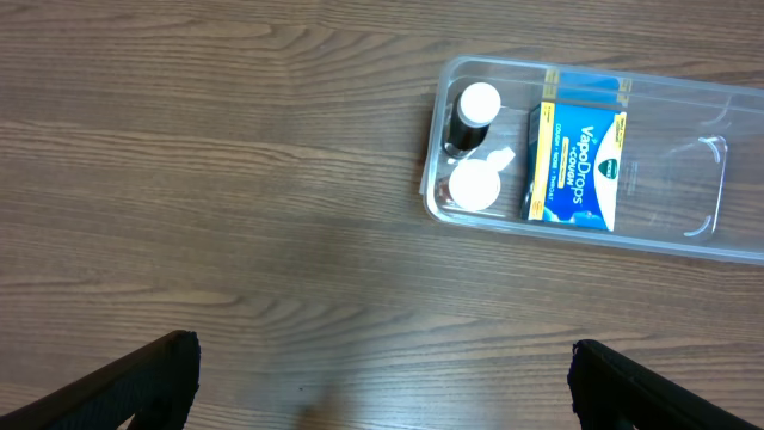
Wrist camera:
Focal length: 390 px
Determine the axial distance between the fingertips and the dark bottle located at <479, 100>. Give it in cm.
22.2
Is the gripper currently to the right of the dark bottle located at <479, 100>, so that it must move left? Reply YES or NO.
NO
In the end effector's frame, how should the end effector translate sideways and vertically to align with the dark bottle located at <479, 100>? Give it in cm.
7.1 right, 2.3 up
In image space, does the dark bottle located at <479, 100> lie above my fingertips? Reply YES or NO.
YES
